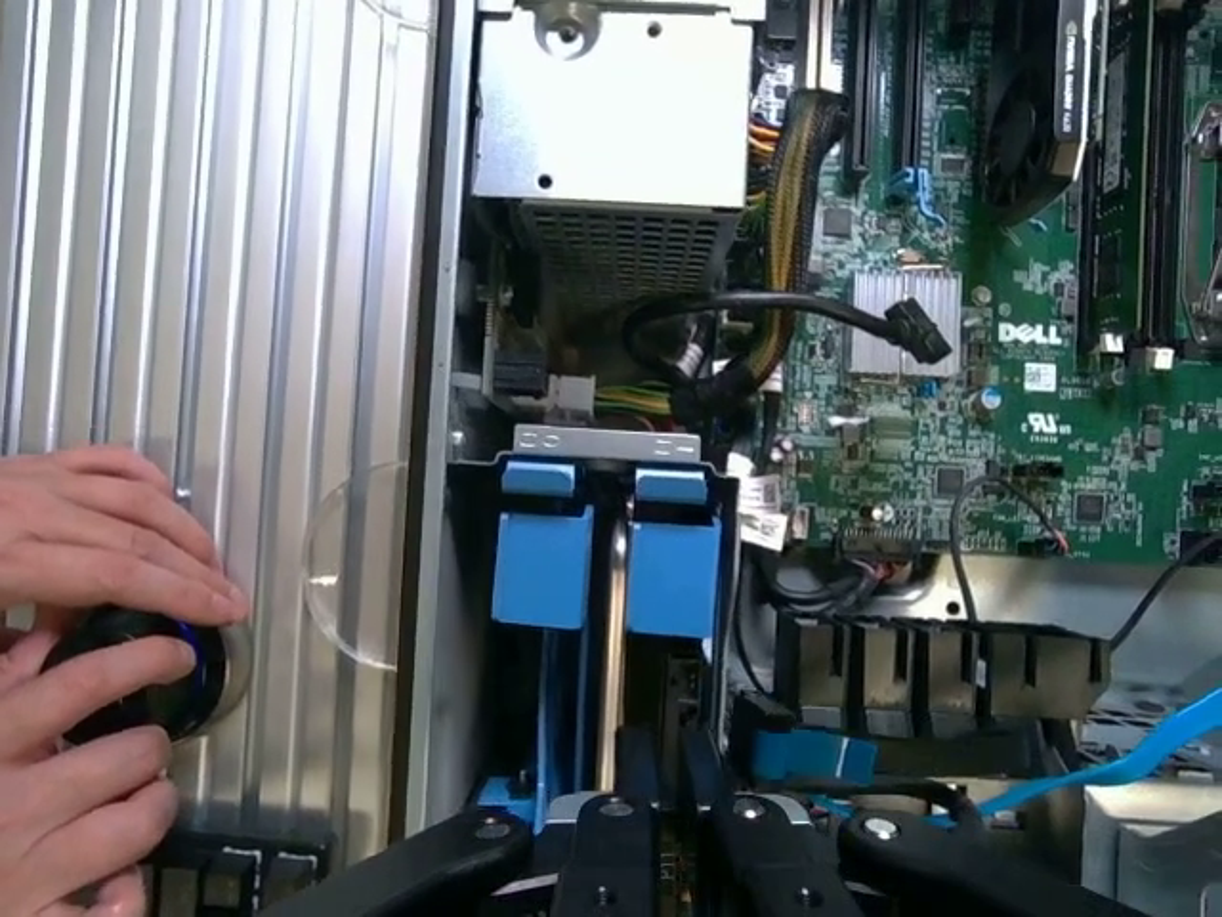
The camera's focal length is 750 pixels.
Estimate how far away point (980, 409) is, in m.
0.313
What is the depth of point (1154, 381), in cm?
31.6
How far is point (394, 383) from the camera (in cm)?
34.8
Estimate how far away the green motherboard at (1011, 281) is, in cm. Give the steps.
Physical span ≈ 16.3 cm
Endpoints: (821, 281), (1207, 281)
Span in pixels = 1207 - 821 = 386 px
Distance = focal length × physical span / span in pixels = 750 × 16.3 / 386 = 31.7 cm
